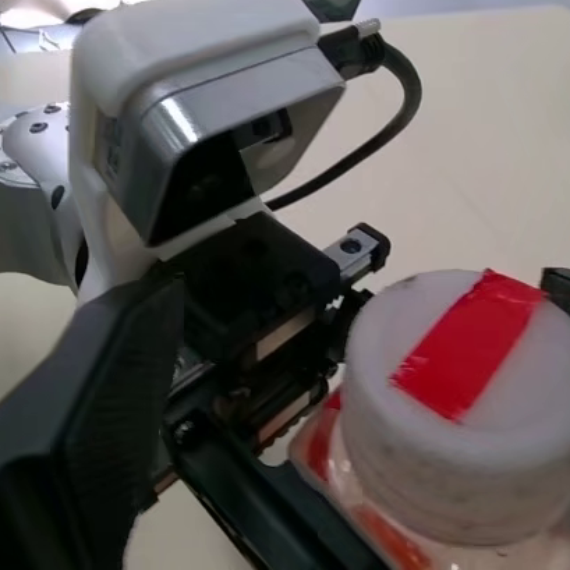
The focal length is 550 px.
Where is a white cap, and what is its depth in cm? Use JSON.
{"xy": [487, 478], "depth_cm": 7.3}
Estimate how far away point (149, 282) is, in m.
0.085
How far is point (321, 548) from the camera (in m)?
0.094
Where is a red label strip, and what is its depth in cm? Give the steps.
Pixel: (449, 368)
Edges: (441, 318), (500, 362)
Size in the image = √((500 - 441)² + (362 - 318)²) = 74 px
True size ≈ 1.1 cm
Depth = focal length × true size / size in the image = 550 × 1.1 / 74 = 8.2 cm
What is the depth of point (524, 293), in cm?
9.3
